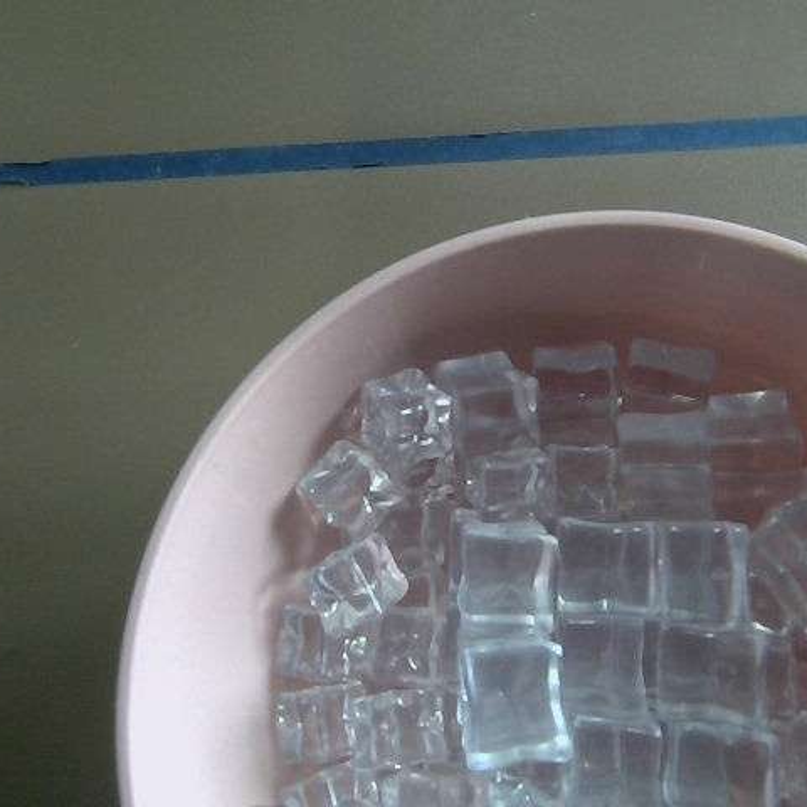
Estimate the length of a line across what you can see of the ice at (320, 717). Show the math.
Actual size ≈ 1.9 cm
Endpoints: (320, 686), (320, 762)
Apparent size = 762 − 686 = 76 px
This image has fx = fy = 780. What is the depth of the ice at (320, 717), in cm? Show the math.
Distance from the camera = focal length × actual size ÷ apparent size = 780 × 1.9 ÷ 76 = 19.5 cm
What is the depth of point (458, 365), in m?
0.21
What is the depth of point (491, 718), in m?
0.19
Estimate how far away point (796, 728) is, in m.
0.19
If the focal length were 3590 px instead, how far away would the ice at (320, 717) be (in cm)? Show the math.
Distance from the camera = focal length × actual size ÷ apparent size = 3590 × 1.9 ÷ 76 = 89.8 cm
